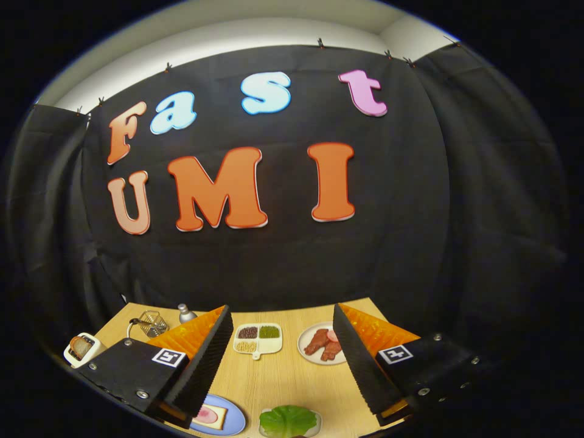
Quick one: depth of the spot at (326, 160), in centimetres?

65.5 cm

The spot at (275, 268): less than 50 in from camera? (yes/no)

yes

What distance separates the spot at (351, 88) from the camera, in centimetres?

59.6 cm

